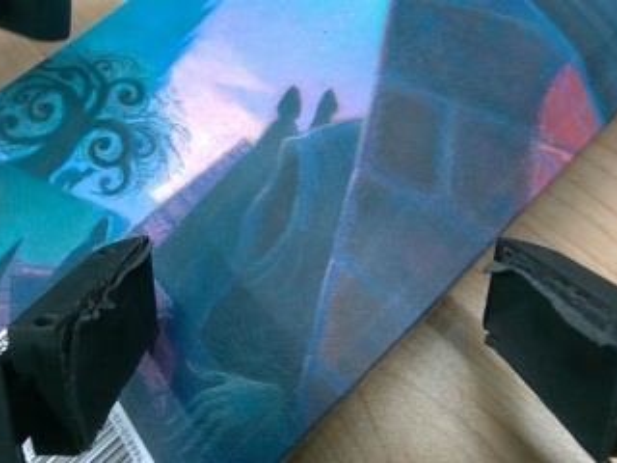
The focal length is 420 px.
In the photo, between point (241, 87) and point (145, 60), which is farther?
point (145, 60)

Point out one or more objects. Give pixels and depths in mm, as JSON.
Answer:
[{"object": "book", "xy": [263, 193], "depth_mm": 100}]

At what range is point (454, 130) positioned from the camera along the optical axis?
3.88 inches

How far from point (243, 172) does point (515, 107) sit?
0.065 m

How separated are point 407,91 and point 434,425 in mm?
85

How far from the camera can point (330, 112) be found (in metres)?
0.106

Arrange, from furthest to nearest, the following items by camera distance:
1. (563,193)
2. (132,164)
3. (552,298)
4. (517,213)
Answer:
(563,193), (132,164), (517,213), (552,298)

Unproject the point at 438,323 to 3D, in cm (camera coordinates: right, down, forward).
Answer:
(3.7, 2.6, 12.2)

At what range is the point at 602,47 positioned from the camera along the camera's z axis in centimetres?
10.5

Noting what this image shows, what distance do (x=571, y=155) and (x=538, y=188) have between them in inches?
0.45

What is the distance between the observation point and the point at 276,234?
3.75 inches

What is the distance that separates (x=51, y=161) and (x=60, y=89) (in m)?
0.036

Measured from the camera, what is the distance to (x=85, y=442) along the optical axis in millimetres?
60

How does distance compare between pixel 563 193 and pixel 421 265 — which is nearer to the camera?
pixel 421 265

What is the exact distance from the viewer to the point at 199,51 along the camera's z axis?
0.135 metres

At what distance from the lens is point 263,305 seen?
9.0 centimetres

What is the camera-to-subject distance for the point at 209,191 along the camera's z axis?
0.336ft

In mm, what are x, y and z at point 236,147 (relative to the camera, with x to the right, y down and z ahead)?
(-19, -22, 108)
